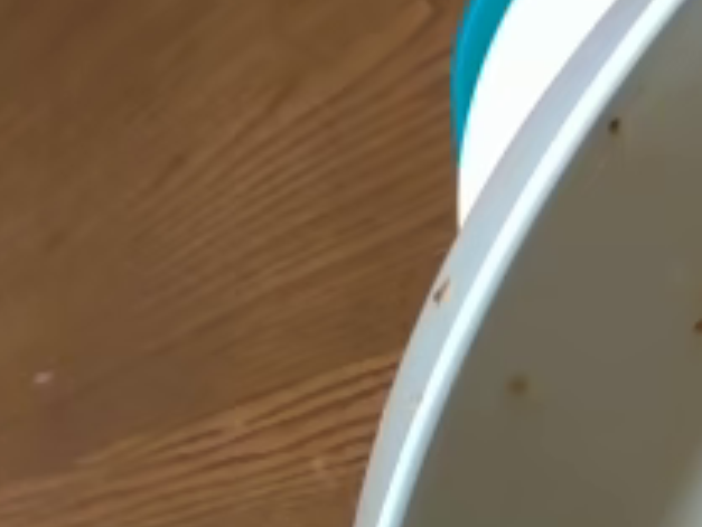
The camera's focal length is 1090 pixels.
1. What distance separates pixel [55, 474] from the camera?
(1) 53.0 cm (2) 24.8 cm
1
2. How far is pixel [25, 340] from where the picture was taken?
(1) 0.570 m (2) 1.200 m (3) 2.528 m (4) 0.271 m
1
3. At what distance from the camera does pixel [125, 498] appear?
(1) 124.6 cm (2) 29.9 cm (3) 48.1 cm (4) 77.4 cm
3
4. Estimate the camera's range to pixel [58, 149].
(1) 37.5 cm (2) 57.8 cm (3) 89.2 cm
2
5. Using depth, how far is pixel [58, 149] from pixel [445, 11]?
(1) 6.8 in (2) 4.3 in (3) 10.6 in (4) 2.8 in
3
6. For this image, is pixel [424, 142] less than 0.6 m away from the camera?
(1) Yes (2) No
1
